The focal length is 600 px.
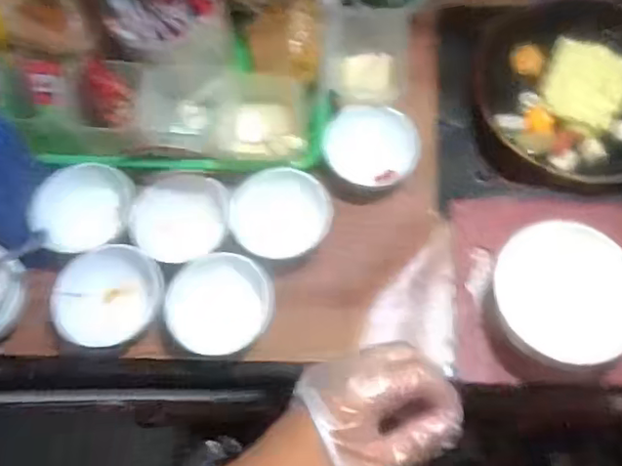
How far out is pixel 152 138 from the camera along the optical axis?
0.61 meters

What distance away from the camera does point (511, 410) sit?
1210mm

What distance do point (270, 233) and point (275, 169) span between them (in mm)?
69

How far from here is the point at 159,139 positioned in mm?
620

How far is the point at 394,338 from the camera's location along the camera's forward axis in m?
0.59

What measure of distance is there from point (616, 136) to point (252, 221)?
1.334ft

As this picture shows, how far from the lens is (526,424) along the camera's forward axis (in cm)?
120.2

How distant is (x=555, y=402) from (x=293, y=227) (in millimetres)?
861

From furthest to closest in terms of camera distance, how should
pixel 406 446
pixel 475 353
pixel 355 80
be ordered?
pixel 355 80 > pixel 475 353 > pixel 406 446

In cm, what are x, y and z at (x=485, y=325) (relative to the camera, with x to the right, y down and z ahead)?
(17.4, 9.2, 58.5)

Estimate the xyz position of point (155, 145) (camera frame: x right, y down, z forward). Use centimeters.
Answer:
(-15.2, -8.8, 61.0)

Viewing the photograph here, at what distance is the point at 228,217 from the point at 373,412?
274 millimetres

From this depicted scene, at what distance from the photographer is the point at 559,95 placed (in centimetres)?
63.3

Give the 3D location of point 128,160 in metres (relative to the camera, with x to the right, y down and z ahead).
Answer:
(-0.180, -0.074, 0.618)

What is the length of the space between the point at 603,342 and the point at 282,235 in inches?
12.10

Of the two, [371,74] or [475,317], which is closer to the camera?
[475,317]

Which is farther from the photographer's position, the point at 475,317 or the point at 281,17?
the point at 281,17

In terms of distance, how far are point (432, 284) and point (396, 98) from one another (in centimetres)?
20.6

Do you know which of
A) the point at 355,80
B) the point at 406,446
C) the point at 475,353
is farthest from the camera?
the point at 355,80

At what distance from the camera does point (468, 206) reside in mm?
627

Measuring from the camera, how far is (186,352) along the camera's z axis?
56.6 cm

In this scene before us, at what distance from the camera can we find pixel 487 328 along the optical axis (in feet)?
1.92

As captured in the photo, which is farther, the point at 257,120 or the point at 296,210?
the point at 257,120
